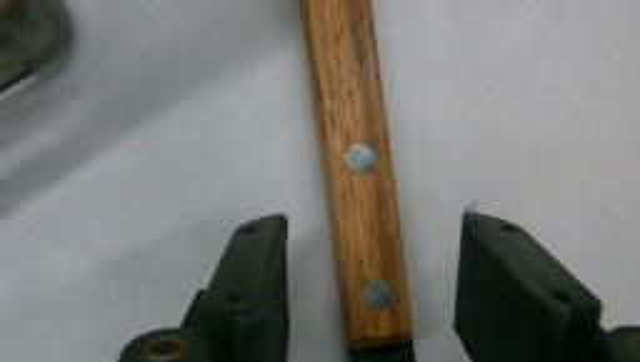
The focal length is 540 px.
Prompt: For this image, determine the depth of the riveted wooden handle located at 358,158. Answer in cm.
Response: 10.9

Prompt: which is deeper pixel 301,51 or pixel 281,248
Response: pixel 301,51

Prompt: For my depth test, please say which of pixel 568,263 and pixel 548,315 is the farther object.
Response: pixel 568,263

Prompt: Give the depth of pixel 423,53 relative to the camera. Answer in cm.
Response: 12.8

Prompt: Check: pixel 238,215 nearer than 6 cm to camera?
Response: No.

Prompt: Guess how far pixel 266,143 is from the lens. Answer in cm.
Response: 12.0

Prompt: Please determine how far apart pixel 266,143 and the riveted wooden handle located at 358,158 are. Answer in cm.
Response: 2.3

